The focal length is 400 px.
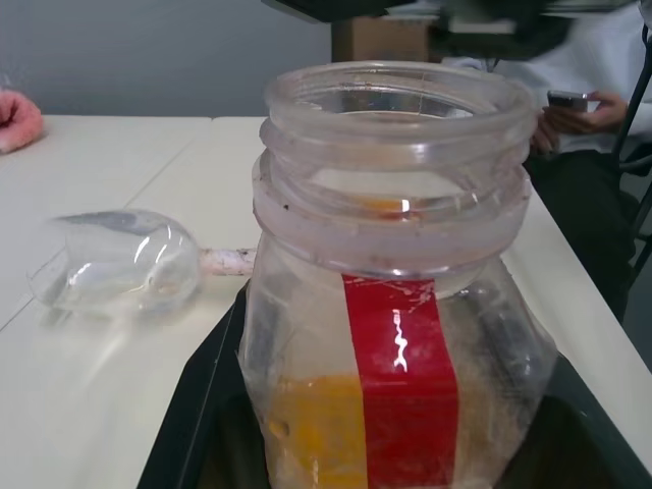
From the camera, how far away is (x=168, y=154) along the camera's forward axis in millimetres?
516

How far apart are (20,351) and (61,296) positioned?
0.132ft

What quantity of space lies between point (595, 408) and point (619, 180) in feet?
3.699

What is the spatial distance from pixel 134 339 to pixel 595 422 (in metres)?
0.253

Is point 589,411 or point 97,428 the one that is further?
point 97,428

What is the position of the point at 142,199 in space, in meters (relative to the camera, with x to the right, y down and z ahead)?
(-0.189, -0.051, 0.416)

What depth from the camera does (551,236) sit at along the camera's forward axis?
0.333 metres

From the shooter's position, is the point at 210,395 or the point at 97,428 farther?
the point at 97,428

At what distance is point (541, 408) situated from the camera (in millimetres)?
64

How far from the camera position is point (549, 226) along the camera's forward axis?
1.121ft

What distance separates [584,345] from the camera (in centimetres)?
24.6

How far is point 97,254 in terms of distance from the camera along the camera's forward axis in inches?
10.45

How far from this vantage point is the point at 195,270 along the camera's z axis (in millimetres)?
265

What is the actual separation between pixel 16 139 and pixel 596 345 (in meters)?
0.697

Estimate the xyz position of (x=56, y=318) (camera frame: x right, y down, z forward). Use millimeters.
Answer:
(-181, 48, 271)

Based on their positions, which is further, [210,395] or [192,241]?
[192,241]

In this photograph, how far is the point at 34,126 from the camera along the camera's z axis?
0.579 metres
